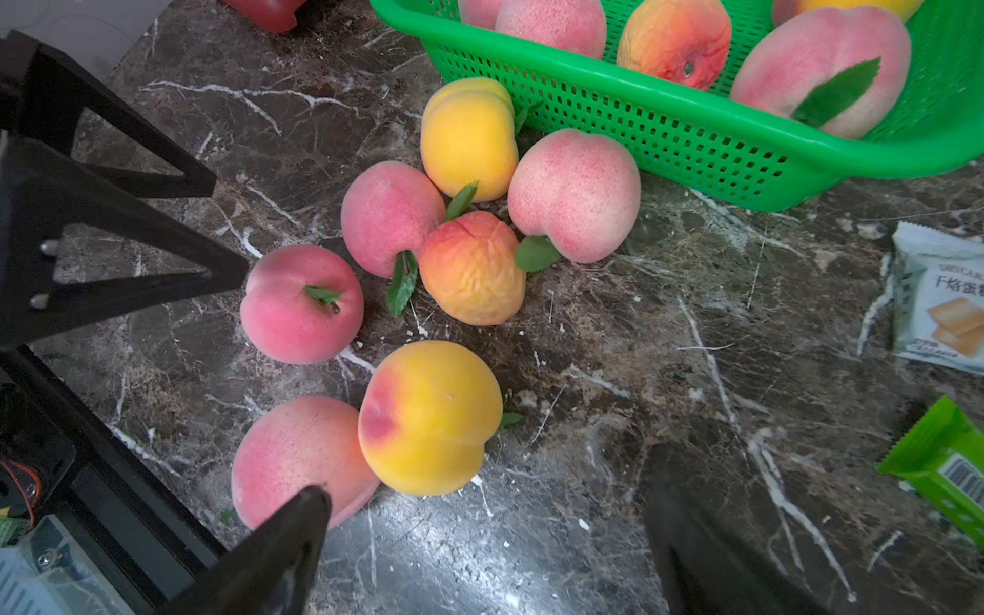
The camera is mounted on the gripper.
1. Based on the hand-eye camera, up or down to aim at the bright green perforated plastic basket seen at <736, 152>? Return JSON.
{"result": "up"}
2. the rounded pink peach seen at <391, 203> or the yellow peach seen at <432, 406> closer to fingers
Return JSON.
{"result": "yellow peach"}
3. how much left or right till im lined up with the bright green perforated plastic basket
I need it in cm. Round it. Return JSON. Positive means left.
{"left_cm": -14}
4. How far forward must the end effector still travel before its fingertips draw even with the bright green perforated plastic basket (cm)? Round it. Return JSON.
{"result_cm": 15}
